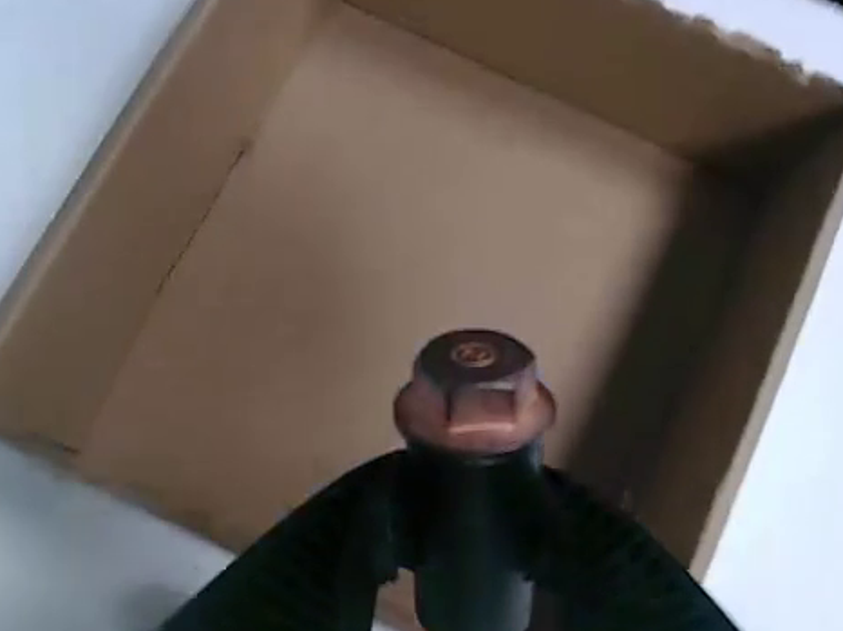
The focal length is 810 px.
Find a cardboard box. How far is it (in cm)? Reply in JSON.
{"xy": [360, 205], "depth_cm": 23.6}
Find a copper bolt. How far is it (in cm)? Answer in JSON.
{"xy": [473, 386], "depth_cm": 11.1}
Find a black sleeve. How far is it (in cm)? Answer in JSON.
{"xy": [469, 584], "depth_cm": 12.6}
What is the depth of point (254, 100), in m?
0.235
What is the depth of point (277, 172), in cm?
23.7
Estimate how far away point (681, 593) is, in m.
0.101
